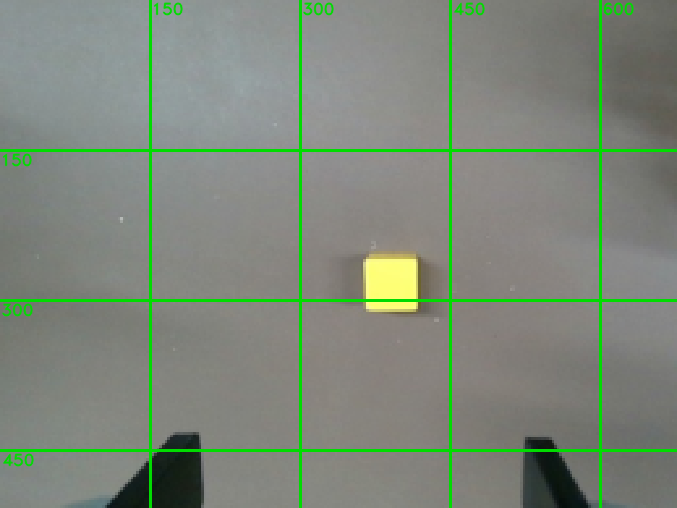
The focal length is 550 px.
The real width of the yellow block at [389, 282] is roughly 5.4 cm.
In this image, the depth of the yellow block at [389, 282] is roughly 51.5 cm.
